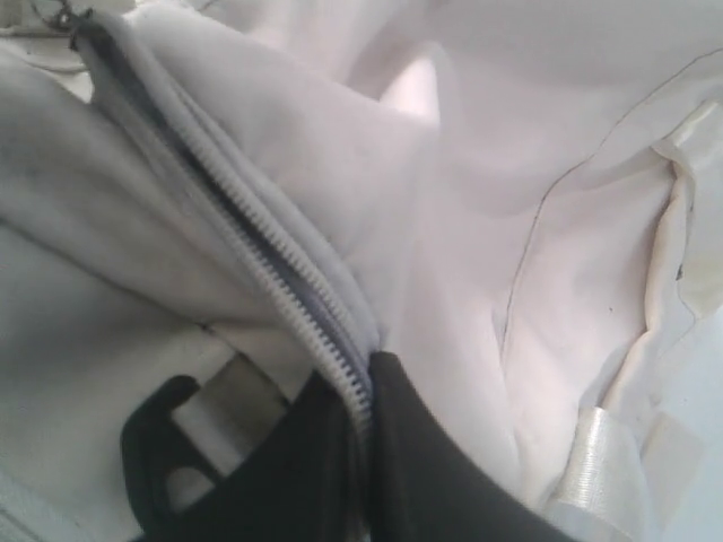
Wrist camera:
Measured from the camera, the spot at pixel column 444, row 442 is eighty-four millimetres away.
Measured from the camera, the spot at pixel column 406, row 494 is sixty-nine millimetres away.
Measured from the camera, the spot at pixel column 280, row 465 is seventy-four millimetres away.
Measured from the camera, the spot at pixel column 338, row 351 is one hundred one millimetres away.
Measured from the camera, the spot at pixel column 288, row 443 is eighty-one millimetres away.
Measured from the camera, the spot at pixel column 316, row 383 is one hundred millimetres away.
